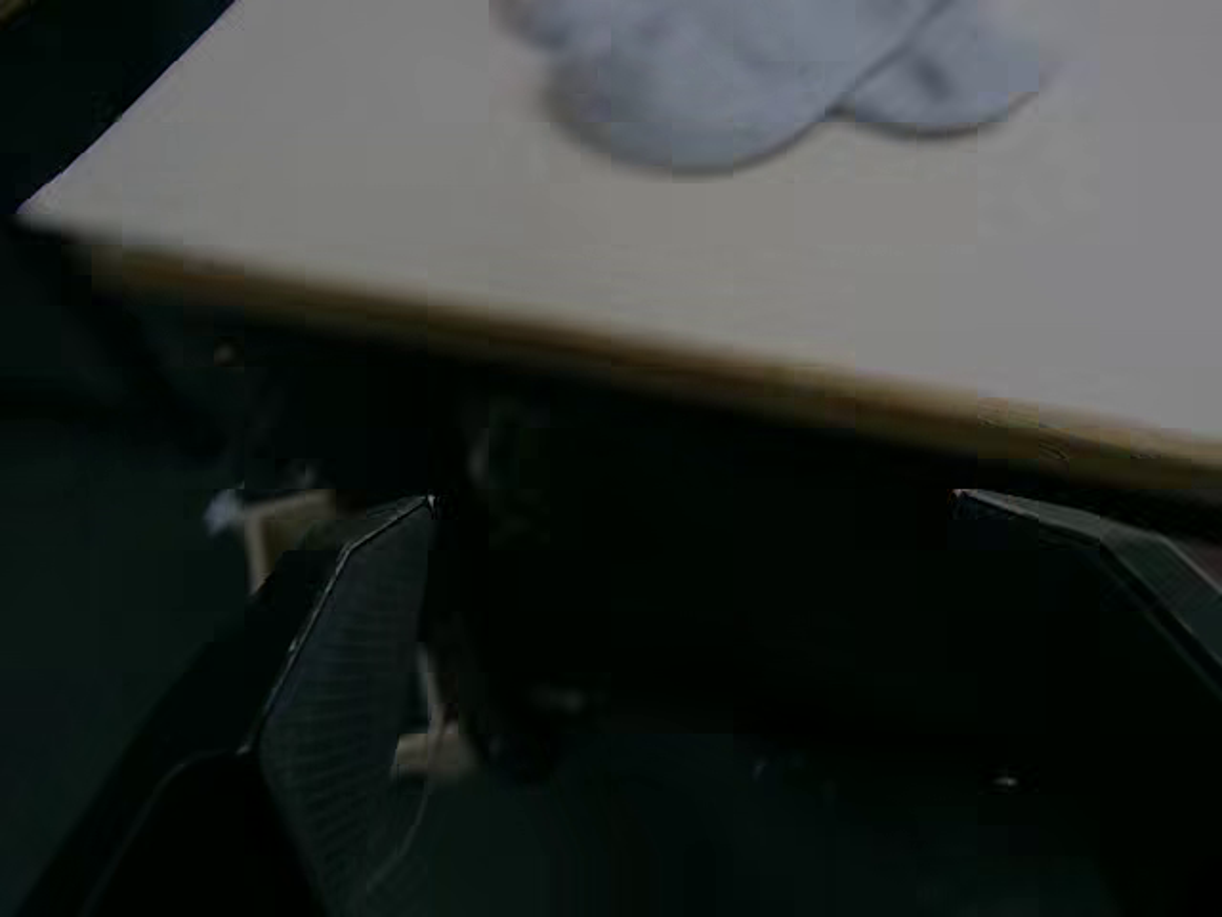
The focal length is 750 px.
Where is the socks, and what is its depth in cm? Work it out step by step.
Position in the image: (764, 69)
Edge pixels: (547, 86), (1039, 86)
Size in pixels = 1039 - 547 = 492 px
Physical size ≈ 16.9 cm
Depth = focal length × physical size / size in pixels = 750 × 16.9 / 492 = 25.8 cm
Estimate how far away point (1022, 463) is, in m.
0.187
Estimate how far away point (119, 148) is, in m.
0.248
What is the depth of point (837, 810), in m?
0.816
